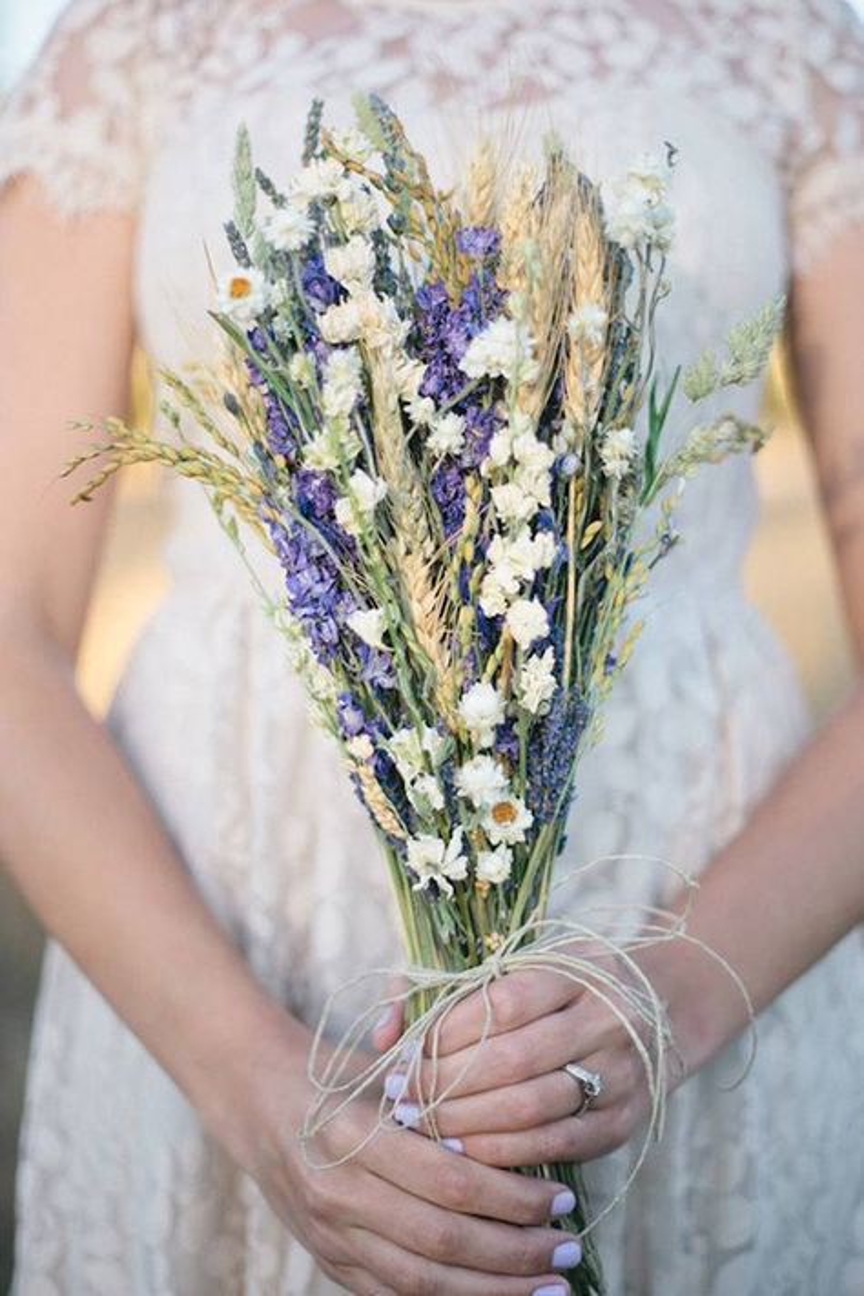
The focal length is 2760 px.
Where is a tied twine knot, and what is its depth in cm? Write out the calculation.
Pixel: (511, 957)
Edge pixels: (310, 1078), (719, 954)
Size in pixels = √((719 - 310)² + (1078 - 954)²) = 427 px
Physical size ≈ 14.7 cm
Distance from the camera = focal length × physical size / size in pixels = 2760 × 14.7 / 427 = 95.0 cm
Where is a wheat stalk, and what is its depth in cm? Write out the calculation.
Pixel: (412, 536)
Edge pixels: (372, 350), (452, 726)
Size in pixels = √((452 - 372)² + (726 - 350)²) = 384 px
Physical size ≈ 12.4 cm
Distance from the camera = focal length × physical size / size in pixels = 2760 × 12.4 / 384 = 89.1 cm
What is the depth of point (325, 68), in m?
1.11
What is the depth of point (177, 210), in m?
1.09
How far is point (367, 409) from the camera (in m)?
0.91
